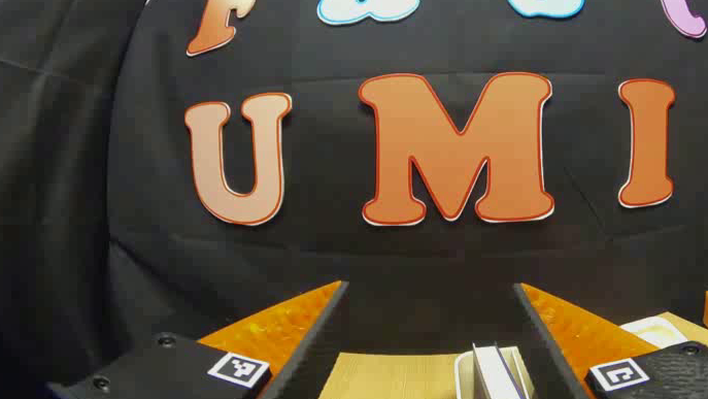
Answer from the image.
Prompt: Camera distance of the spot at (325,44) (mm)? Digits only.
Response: 608

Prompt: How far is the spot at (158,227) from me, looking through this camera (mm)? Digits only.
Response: 796

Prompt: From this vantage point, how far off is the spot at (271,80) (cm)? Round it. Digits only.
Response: 65

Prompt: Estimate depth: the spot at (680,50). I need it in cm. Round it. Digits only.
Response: 38

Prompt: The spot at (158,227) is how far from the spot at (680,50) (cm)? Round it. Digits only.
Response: 141

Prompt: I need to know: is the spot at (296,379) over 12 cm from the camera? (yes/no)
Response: No

